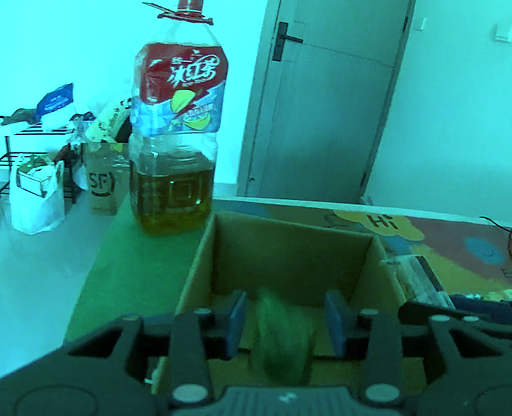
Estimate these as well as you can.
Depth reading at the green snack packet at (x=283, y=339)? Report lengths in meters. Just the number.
0.133
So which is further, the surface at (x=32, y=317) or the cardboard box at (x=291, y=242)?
surface at (x=32, y=317)
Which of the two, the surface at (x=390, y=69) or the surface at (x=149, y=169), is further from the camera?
surface at (x=390, y=69)
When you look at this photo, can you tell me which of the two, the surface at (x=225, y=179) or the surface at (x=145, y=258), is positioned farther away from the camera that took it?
surface at (x=225, y=179)
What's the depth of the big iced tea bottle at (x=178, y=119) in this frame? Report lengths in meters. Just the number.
0.353
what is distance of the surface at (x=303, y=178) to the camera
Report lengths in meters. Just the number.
2.115
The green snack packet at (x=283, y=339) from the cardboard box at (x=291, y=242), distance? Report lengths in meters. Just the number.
0.169
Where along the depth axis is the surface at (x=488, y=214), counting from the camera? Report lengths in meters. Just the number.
1.076
